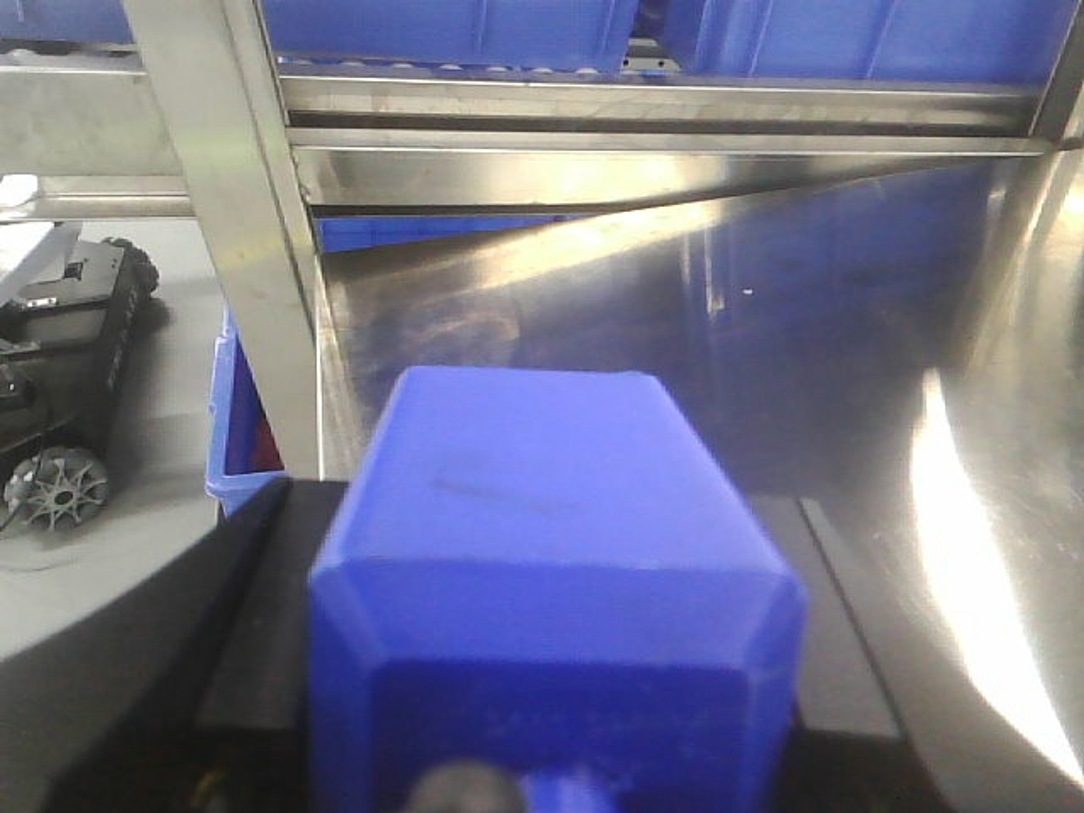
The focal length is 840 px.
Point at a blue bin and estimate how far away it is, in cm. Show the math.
Location: (551, 593)
Edges: (310, 590), (803, 590)
Apparent span = 803 - 310 = 493 px
Real span ≈ 4.1 cm
Distance from the camera = focal length * real span / apparent span = 840 * 4.1 / 493 = 7.0 cm
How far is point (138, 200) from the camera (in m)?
0.539
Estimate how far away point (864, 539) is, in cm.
35.9
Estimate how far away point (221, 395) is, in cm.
79.7
